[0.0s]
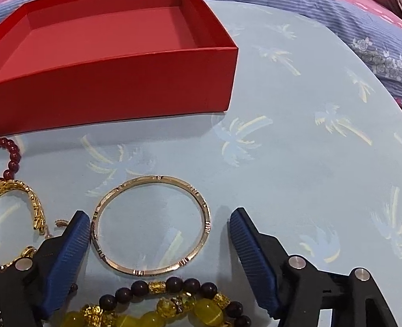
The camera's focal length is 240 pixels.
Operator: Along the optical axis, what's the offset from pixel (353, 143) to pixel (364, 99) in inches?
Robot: 1.5 inches.
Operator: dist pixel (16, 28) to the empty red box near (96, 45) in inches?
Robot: 5.7 inches.
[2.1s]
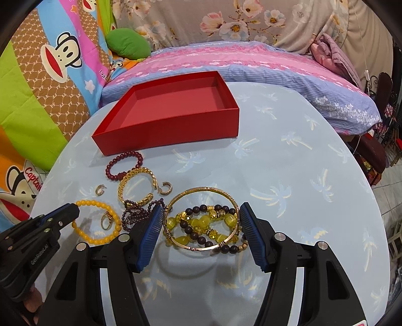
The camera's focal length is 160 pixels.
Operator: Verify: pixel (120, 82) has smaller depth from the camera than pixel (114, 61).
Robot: Yes.
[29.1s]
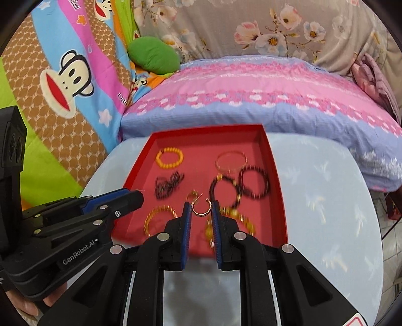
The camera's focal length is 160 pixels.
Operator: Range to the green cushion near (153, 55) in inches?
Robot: 25.9 inches.
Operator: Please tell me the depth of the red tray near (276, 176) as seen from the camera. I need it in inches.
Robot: 7.7 inches.
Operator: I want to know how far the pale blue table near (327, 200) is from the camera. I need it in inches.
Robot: 7.6 inches.
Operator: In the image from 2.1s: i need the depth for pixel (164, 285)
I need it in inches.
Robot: 4.6 inches.
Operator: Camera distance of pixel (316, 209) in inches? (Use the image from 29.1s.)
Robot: 7.5 inches.
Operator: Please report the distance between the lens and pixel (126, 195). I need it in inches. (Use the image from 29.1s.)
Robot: 5.1 inches.
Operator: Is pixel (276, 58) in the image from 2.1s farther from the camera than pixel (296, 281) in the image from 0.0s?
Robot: Yes.
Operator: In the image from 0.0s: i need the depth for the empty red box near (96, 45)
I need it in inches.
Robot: 8.8 inches.
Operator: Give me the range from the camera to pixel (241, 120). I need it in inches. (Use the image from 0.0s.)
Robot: 6.6 inches.
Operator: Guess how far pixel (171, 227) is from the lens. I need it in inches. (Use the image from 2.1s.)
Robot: 6.0 inches.
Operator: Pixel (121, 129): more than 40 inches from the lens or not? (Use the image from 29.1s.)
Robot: No.
